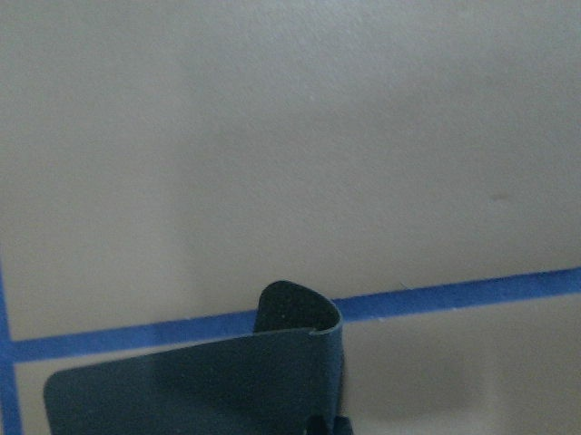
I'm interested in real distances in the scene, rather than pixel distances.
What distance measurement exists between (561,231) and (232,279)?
134 mm

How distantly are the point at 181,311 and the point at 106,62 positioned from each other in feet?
0.379

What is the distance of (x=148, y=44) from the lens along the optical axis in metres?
0.184

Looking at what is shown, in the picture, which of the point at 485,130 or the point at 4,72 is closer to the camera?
the point at 485,130

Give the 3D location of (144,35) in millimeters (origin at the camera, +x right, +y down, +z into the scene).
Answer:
(-65, -79, 184)

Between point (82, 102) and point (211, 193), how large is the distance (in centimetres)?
7.3

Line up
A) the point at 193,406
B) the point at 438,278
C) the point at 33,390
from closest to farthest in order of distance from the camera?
the point at 193,406 → the point at 438,278 → the point at 33,390

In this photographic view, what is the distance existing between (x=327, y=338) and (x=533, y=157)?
10.8cm

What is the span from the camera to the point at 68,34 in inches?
7.43

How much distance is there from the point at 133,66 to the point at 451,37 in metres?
0.135

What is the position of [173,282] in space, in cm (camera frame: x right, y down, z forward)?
(-5.1, 2.9, 18.3)

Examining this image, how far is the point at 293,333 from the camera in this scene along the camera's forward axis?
0.476 ft

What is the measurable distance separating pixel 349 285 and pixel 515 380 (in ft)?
0.245

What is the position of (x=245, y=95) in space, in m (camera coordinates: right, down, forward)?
(-0.020, -0.052, 0.179)

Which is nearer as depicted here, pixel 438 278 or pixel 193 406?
pixel 193 406

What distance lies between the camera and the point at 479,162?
0.550ft

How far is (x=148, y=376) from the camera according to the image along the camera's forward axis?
15.1cm

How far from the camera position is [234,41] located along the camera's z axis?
0.590ft

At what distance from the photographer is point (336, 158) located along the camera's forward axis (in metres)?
0.175

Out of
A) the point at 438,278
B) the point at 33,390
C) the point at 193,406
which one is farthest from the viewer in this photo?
the point at 33,390

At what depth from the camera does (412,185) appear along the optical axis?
17.1 centimetres

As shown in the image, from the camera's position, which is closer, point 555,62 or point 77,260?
point 555,62

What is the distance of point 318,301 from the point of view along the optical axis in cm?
16.9
